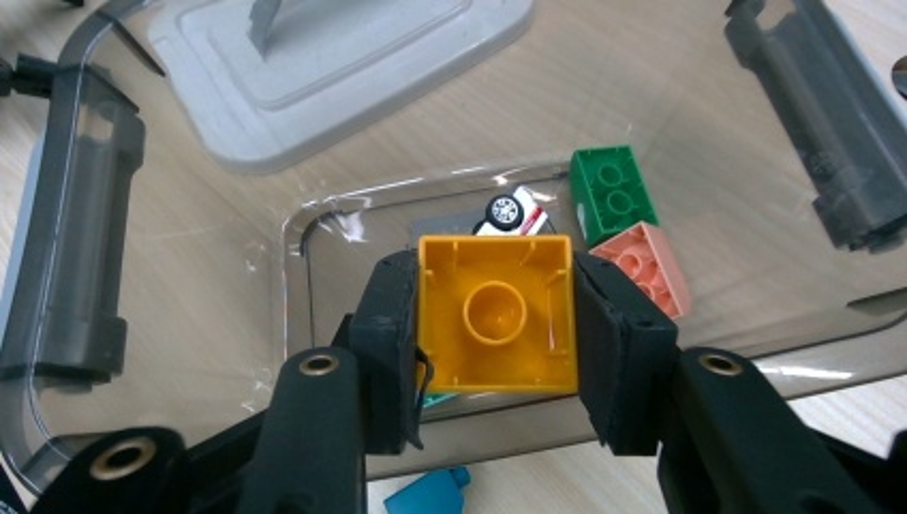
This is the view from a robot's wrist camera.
If the green brick at 612,200 were pushed sideways toward the image's middle, would it go left or right?
left
Is the green brick at 612,200 lost if only the right half of the frame is kept?
no
In 'the green brick at 612,200 is ___ the camera than the orange block at 518,266', which phrase, closer to or farther from, would make the sentence wrong?
closer to
With two side-by-side cameras at this spot, which would have the bigger pixel offset between views: the orange block at 518,266 or the green brick at 612,200?
the orange block
